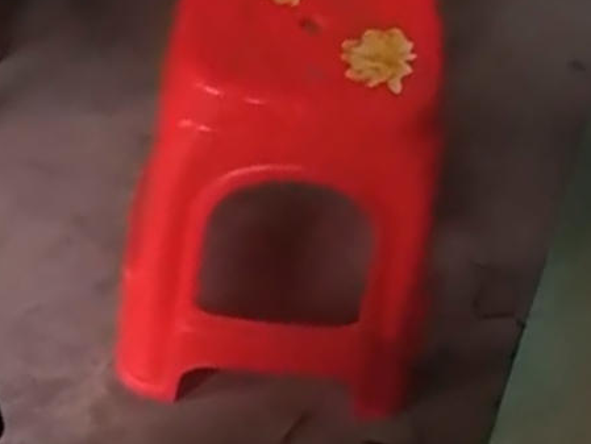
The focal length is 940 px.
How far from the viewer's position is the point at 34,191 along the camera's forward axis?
1.54 metres

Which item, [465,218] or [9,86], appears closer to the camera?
[465,218]

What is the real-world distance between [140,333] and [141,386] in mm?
76

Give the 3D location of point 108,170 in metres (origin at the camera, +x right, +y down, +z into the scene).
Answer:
(-0.302, -0.083, 1.538)

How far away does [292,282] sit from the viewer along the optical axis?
4.454 feet

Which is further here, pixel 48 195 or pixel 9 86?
pixel 9 86

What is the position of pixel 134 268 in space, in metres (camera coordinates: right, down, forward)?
(-0.204, 0.058, 1.212)

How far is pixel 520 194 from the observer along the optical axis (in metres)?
1.40

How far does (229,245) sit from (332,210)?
20.1cm

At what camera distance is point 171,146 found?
1.06m

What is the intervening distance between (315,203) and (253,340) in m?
0.23

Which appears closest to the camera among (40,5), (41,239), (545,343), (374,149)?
(545,343)

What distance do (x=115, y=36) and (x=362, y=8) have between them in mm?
1089

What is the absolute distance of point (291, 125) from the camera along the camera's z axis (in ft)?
3.13

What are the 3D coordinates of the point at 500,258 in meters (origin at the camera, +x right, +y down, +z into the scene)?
(0.315, 0.057, 1.435)

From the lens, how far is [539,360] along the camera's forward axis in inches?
22.59

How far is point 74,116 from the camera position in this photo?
1631 mm

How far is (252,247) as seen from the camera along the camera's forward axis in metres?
1.39

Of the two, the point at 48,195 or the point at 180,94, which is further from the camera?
the point at 48,195

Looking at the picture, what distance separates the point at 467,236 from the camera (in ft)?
4.85

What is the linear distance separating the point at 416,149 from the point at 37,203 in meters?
0.77

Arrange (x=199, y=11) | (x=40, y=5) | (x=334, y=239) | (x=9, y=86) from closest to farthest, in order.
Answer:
1. (x=199, y=11)
2. (x=334, y=239)
3. (x=9, y=86)
4. (x=40, y=5)

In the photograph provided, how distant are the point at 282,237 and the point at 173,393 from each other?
0.27 metres
